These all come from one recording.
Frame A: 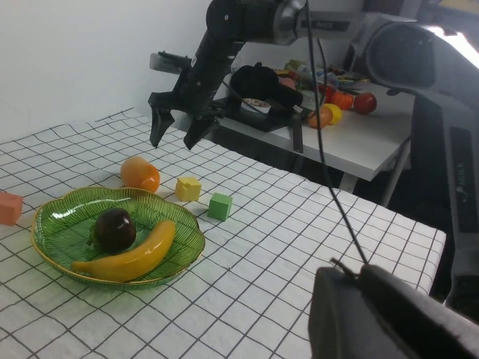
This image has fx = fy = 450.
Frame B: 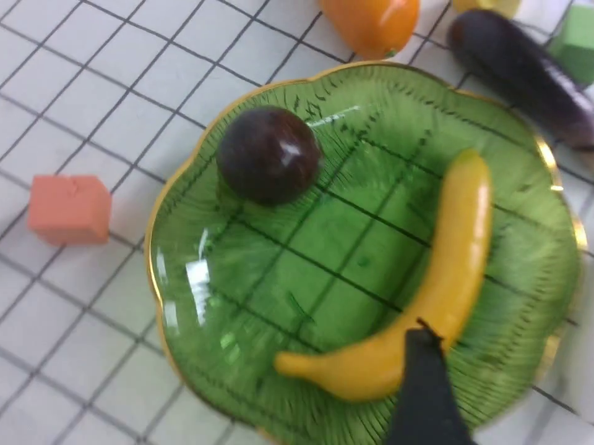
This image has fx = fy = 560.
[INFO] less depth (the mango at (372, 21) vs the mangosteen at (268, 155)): the mangosteen
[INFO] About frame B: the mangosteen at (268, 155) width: 5.6 cm
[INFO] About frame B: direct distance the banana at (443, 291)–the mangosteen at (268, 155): 12.0 cm
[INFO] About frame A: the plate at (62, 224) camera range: 70.8 cm
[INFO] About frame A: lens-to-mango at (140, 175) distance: 81.8 cm
